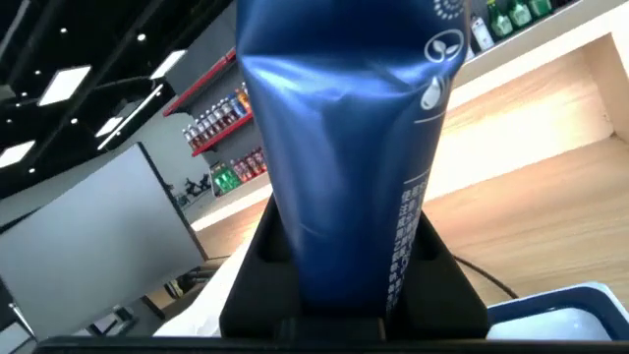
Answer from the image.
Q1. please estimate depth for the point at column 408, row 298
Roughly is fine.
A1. 7 cm

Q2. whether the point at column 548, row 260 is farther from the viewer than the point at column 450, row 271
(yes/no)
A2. yes

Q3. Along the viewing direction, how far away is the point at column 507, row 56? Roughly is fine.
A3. 37 cm

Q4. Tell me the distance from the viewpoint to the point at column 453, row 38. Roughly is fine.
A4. 5 cm

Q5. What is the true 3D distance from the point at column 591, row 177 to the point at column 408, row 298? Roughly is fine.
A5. 45 cm

